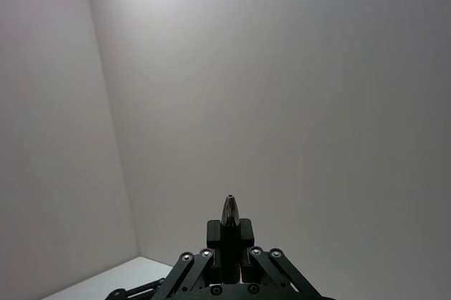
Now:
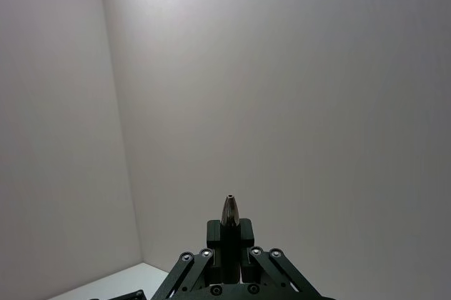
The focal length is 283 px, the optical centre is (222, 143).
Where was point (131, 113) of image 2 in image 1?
[123, 110]
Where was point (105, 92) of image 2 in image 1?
[96, 89]
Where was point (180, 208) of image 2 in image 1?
[177, 202]
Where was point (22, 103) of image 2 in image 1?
[12, 103]
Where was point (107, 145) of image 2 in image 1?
[100, 142]
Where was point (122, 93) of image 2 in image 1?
[113, 90]
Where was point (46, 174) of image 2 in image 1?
[40, 174]
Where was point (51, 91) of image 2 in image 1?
[42, 89]
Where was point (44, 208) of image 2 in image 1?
[40, 207]
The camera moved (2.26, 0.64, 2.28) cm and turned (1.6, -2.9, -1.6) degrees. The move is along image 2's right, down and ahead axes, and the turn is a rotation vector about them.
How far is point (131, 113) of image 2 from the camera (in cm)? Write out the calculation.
Same point in image 1: (123, 110)
Lens distortion: small
Without the rotation = (123, 110) rotated by (-1.6, 2.9, 1.6) degrees = (140, 116)
Shift in x = 140 - 131 = 9 px, too small to triangulate
Depth by eye ≈ 91.0 cm
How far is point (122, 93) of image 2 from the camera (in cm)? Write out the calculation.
Same point in image 1: (113, 90)
Lens distortion: small
Without the rotation = (113, 90) rotated by (-1.6, 2.9, 1.6) degrees = (131, 96)
Shift in x = 131 - 122 = 9 px, too small to triangulate
Depth by eye ≈ 94.2 cm
